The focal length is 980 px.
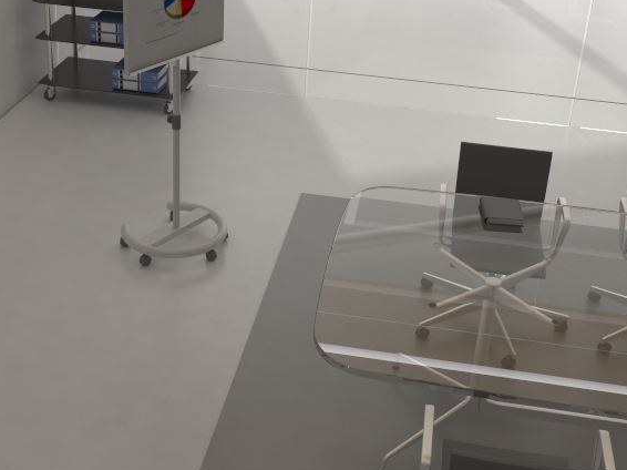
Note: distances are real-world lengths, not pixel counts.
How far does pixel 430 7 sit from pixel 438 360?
3.95 meters

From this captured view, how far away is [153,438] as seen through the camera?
153 inches

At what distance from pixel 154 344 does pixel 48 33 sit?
2.97m

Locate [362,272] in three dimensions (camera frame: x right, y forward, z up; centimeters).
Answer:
(18, 364, -14)

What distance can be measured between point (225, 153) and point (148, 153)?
47 centimetres

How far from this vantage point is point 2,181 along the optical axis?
565 centimetres

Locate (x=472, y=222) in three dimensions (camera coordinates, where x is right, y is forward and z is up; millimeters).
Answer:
(652, 4033, 53)

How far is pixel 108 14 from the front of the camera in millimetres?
6551

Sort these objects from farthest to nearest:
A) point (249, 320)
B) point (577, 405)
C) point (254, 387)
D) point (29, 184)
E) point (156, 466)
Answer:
point (29, 184) > point (249, 320) > point (254, 387) > point (156, 466) > point (577, 405)

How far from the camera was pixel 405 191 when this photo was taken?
424 centimetres

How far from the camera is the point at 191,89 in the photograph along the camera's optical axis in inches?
278

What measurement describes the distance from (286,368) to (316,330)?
3.39 ft

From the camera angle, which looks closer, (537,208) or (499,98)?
(537,208)

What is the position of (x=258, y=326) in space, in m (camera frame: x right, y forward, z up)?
(-0.25, 4.55, -0.42)

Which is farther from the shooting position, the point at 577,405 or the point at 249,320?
the point at 249,320

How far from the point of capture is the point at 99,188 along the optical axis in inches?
222

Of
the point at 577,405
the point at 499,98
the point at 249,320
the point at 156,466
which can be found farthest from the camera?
the point at 499,98

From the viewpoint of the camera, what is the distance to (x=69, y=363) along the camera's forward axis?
425cm

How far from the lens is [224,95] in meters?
6.99

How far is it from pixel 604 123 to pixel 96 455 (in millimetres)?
4470

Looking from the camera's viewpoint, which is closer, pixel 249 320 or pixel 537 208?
pixel 537 208

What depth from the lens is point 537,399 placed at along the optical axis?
306cm

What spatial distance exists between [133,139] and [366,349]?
3.45 m
